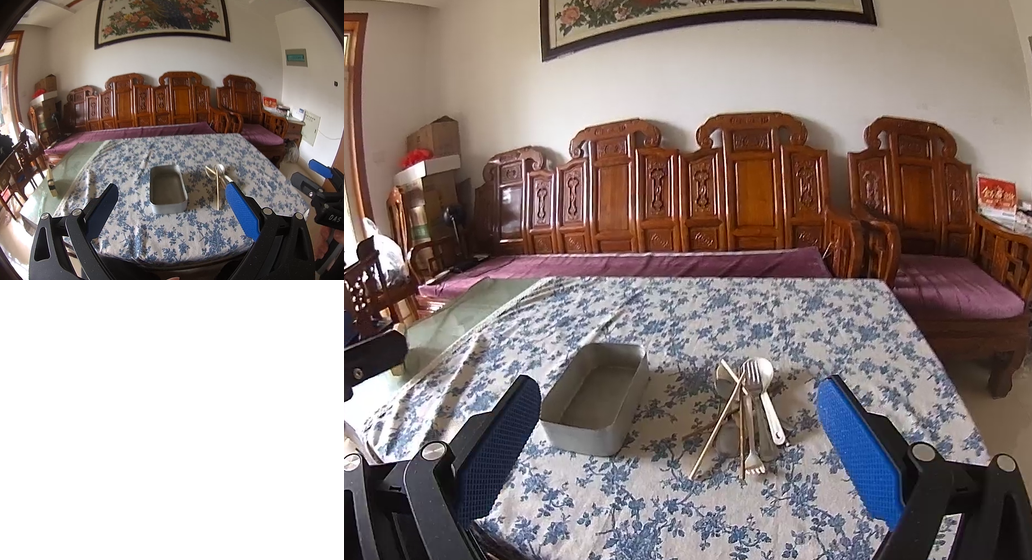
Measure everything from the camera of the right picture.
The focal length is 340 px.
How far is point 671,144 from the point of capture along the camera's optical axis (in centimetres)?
159.8

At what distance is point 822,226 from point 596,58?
144.0 cm

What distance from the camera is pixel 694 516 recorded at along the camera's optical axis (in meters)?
0.312

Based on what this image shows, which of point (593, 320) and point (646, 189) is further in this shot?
point (646, 189)

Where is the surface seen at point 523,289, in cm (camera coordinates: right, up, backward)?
(-52.3, -3.0, -100.3)

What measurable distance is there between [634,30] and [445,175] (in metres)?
1.460

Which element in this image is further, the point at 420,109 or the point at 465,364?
the point at 420,109

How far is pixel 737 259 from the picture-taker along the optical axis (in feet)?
4.712

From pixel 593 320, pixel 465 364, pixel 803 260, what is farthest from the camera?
pixel 803 260

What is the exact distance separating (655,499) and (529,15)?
2370 mm

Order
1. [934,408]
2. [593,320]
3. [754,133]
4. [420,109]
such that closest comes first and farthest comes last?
[934,408], [593,320], [754,133], [420,109]

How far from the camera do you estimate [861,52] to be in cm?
120.4

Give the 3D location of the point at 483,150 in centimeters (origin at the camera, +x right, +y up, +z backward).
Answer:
(-134.7, 86.2, -183.9)

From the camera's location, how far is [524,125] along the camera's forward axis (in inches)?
67.76

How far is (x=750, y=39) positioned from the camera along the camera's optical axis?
1319mm

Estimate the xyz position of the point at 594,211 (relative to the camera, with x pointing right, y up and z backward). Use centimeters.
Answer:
(-48.5, 36.0, -170.5)

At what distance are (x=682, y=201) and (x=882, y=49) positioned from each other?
1291 mm

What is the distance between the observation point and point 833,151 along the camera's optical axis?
1423 millimetres

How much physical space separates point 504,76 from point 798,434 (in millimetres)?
2323

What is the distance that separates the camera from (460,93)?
172.5cm

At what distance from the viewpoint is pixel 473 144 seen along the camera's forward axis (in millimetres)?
1842

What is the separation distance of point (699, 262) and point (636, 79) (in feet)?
3.278

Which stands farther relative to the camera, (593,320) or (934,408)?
(593,320)
